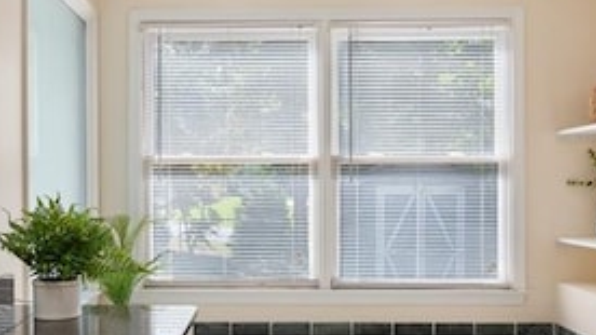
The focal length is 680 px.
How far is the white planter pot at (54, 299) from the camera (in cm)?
189.4
